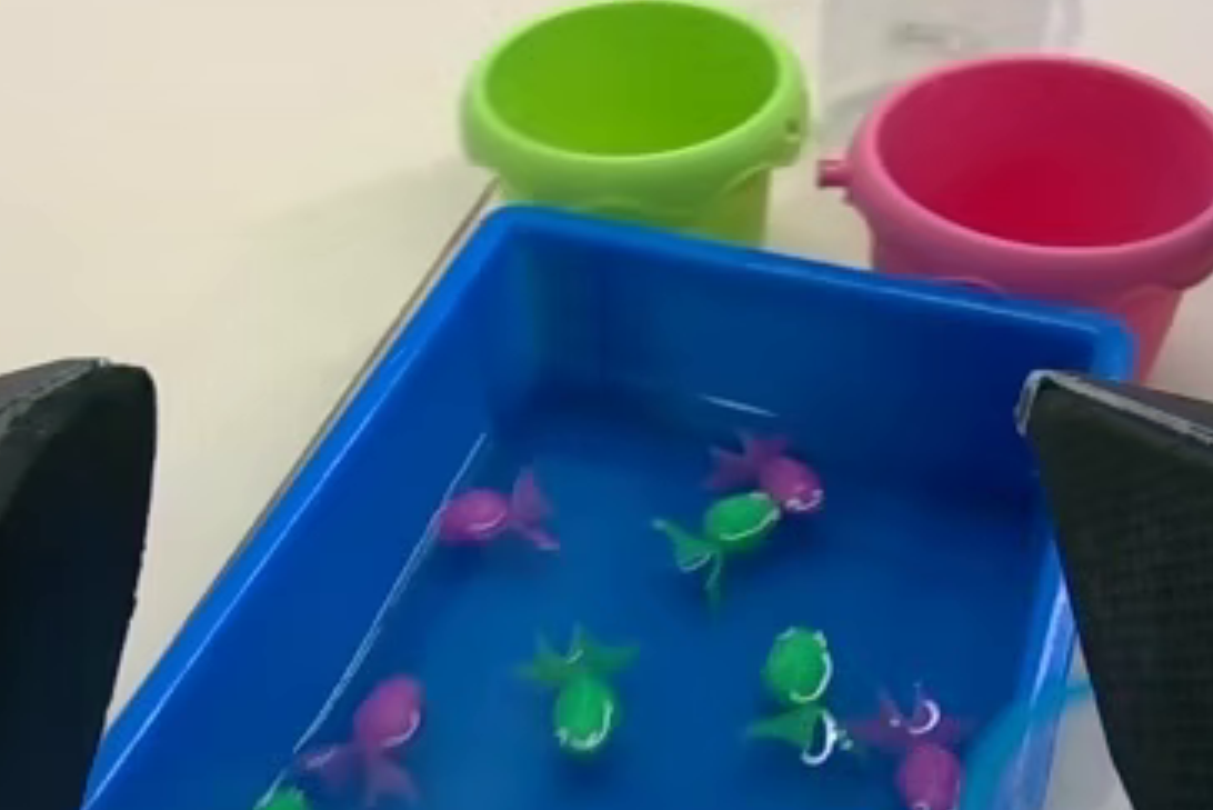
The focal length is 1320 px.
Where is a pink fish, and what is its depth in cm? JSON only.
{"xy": [388, 718], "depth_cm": 35.6}
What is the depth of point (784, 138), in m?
0.428
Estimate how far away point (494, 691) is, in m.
0.367
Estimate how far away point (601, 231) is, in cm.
41.4
